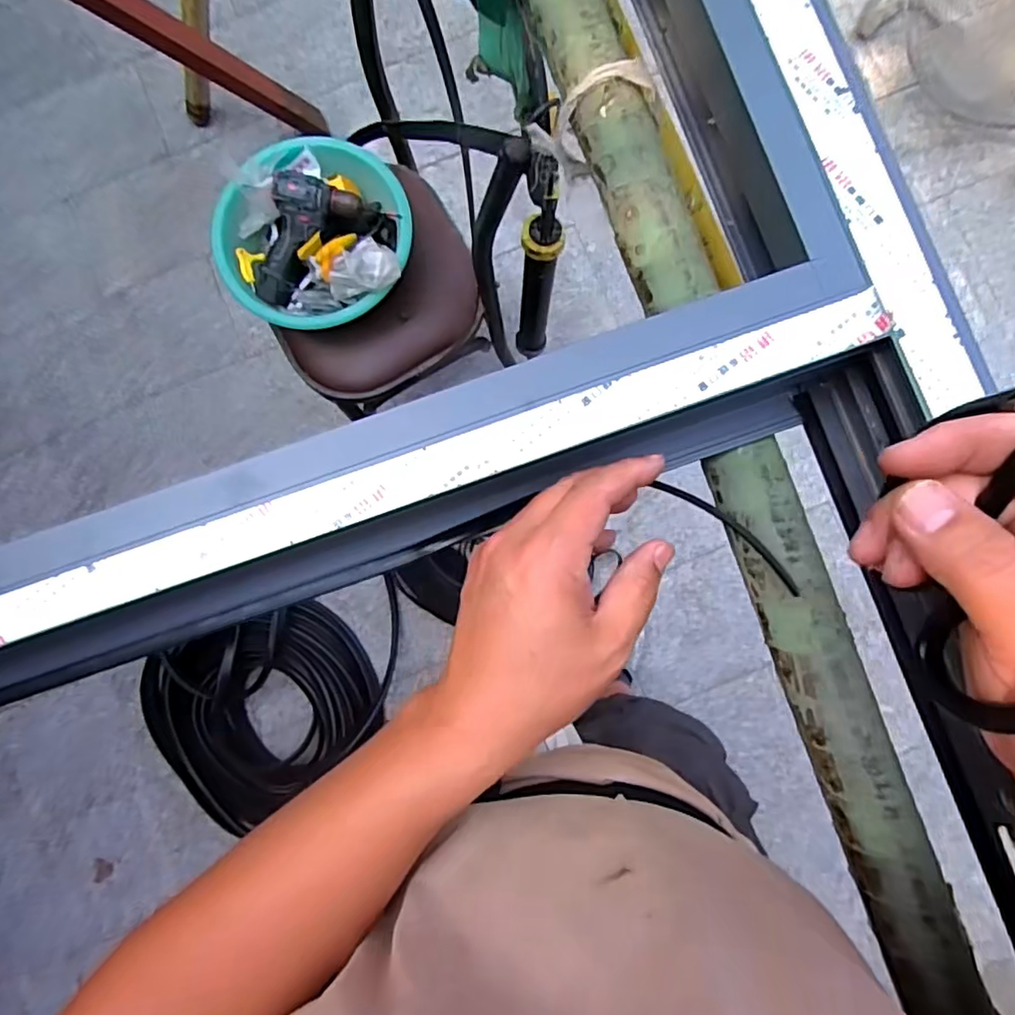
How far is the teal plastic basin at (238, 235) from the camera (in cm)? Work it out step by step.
Edge pixels: (209, 233), (412, 233)
Physical span ≈ 32.7 cm
Span in pixels = 412 - 209 = 203 px
Focal length ≈ 610 px
Depth = focal length × physical span / span in pixels = 610 × 32.7 / 203 = 98.3 cm
